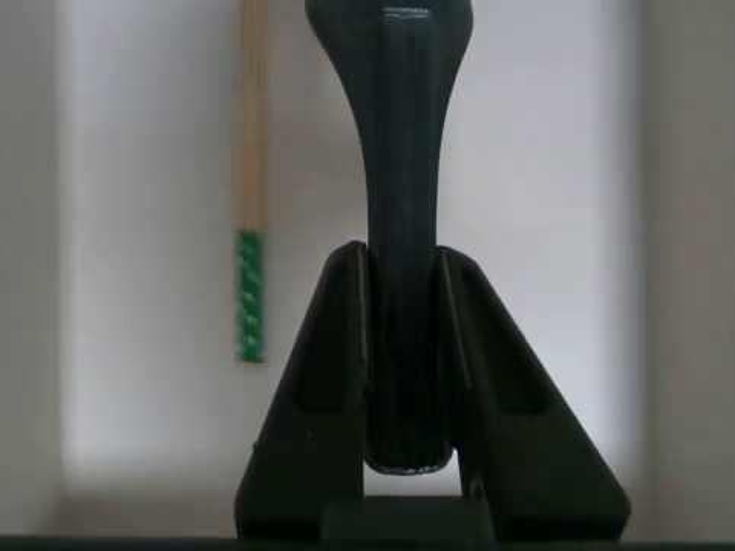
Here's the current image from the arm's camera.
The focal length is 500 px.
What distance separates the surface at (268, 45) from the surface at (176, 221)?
11.0cm

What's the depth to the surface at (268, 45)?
27.1cm

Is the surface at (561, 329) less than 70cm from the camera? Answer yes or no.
yes

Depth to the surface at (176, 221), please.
28.2cm

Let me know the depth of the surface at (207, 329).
28.4cm

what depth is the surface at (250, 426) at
28.7cm

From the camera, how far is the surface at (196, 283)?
28.4cm

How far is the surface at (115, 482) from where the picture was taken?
29.2cm

